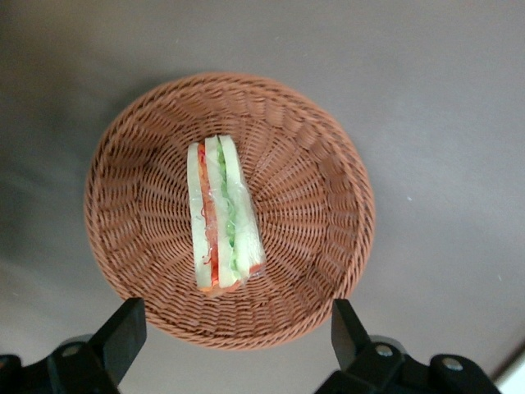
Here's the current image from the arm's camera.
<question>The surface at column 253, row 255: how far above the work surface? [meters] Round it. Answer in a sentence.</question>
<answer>The surface at column 253, row 255 is 0.11 m above the work surface.</answer>
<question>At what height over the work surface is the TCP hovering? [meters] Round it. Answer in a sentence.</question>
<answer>To bring its tips level with the work surface, the hand must descend 0.21 m.</answer>
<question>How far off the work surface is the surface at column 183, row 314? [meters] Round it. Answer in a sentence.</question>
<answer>Relative to the work surface, the height of the surface at column 183, row 314 is 0.04 m.</answer>
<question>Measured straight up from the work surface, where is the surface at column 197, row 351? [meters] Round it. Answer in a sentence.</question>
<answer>Measured up from the work surface, the surface at column 197, row 351 is at 0.00 m.</answer>
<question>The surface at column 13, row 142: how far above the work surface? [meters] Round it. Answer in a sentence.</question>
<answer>Measured up from the work surface, the surface at column 13, row 142 is at 0.00 m.</answer>
